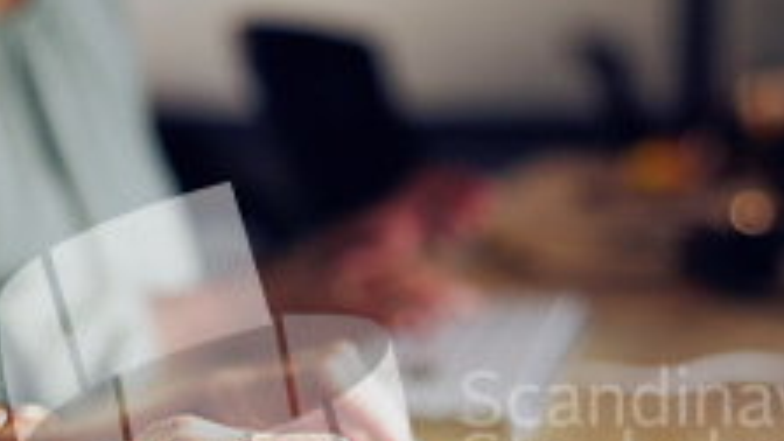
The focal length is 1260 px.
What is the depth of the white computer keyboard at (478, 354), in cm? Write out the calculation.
Opposite edges: (394, 338), (576, 338)
Physical span: about 16.0 cm
Span in the image = 576 - 394 = 182 px
Depth = focal length * physical span / span in the image = 1260 * 16.0 / 182 = 110.8 cm
